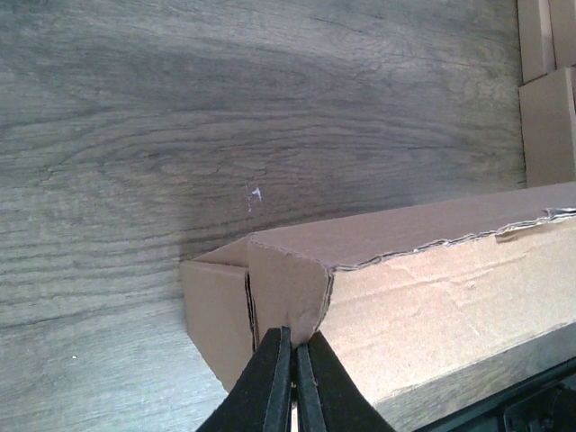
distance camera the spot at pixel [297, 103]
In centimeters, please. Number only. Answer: 34.9
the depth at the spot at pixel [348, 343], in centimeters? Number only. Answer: 13.5
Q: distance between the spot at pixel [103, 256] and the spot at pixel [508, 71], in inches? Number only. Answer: 21.9
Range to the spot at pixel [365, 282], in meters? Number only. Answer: 0.142
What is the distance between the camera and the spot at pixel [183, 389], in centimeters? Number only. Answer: 27.9
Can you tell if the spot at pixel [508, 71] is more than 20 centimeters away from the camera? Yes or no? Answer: Yes.
